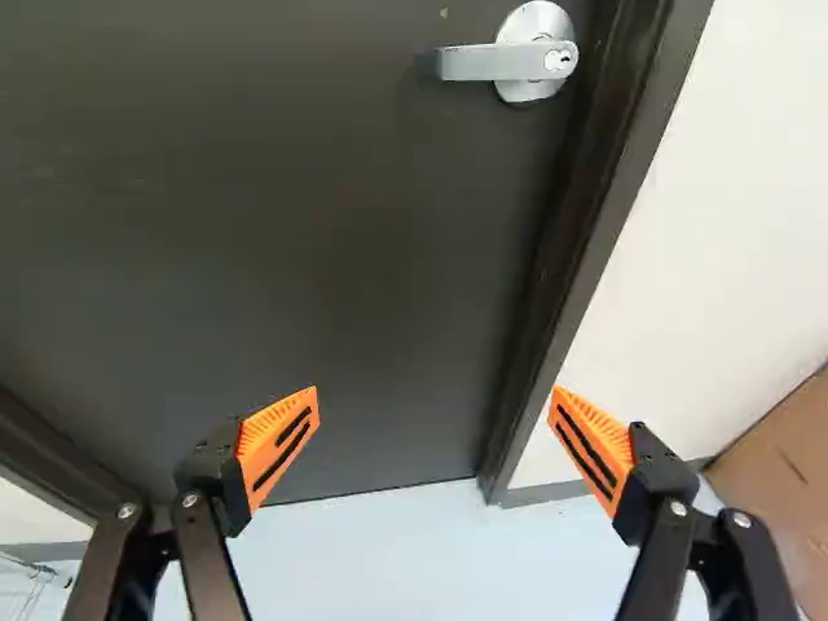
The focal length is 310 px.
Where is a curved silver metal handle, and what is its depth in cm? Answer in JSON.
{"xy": [538, 58], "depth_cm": 26.9}
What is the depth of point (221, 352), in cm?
51.6
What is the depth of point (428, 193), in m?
0.410
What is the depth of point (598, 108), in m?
0.321
